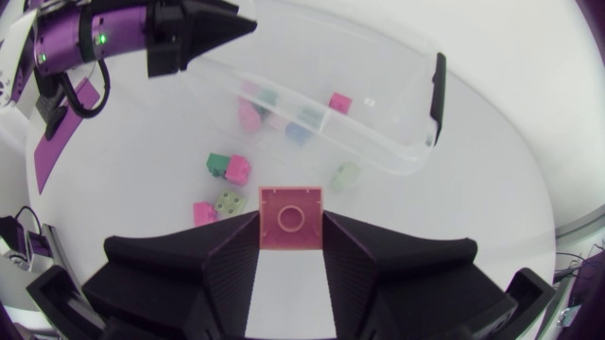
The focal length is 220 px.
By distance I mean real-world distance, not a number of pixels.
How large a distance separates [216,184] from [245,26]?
0.212 m

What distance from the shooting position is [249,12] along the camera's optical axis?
0.502 meters

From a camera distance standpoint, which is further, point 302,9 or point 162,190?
point 302,9

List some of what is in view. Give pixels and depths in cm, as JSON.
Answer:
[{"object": "pink brick", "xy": [290, 212], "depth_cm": 9.7}]

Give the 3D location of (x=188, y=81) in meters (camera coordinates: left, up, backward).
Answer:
(0.213, 0.157, -0.377)

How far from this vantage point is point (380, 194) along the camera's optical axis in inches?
11.24

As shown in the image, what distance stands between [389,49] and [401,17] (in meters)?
0.099

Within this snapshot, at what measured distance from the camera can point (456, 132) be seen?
1.104 ft

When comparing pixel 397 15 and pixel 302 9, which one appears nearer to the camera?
pixel 397 15

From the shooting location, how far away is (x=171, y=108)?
349 millimetres

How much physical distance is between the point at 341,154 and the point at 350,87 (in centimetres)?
14.2

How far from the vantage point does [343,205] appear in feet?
0.914

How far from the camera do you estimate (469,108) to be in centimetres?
37.0

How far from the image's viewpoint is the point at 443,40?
0.372 meters

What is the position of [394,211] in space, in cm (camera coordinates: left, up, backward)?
(-14.2, -7.3, -27.5)

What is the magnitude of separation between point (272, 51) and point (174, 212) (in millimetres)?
360

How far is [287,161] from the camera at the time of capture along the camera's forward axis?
0.305 metres

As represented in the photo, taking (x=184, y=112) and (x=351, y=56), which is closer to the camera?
(x=184, y=112)
